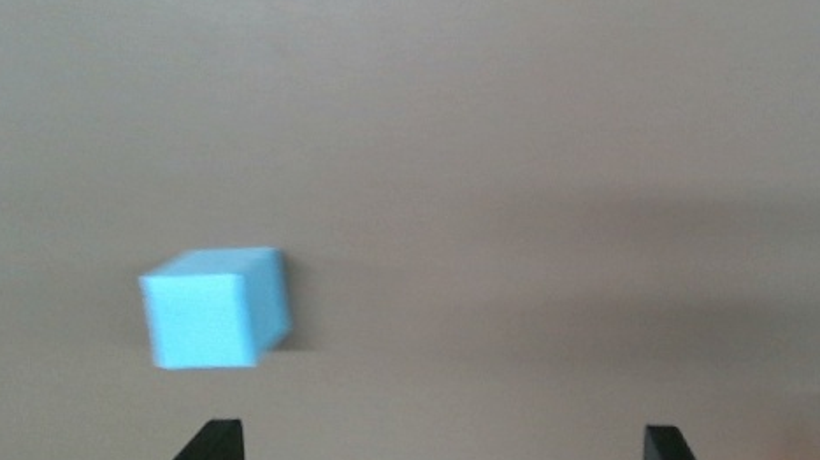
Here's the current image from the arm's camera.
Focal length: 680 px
**Which half of the photo would a careless crop have to discard to lose the blue block located at x=216, y=308, right or left?**
left

**Someone directly in front of the camera, looking back at it, wants to face the blue block located at x=216, y=308. Should they turn left or right?**
right

